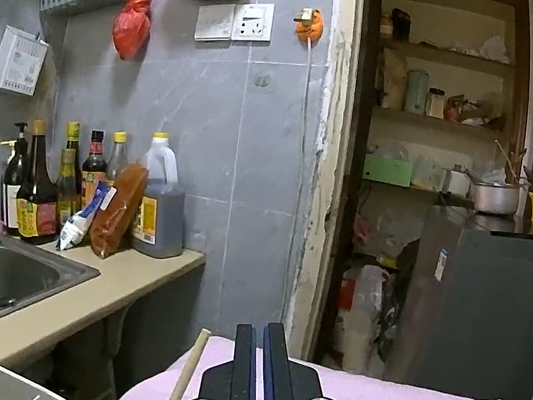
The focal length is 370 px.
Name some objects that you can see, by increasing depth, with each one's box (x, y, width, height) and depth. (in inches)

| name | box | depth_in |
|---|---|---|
| brown plastic bag | [89, 163, 59, 95] | 27.9 |
| plastic jug | [132, 133, 53, 125] | 28.7 |
| silver cooking pot | [467, 170, 54, 46] | 44.7 |
| plastic jug | [403, 69, 26, 45] | 66.9 |
| brown plastic bag | [381, 49, 26, 61] | 67.6 |

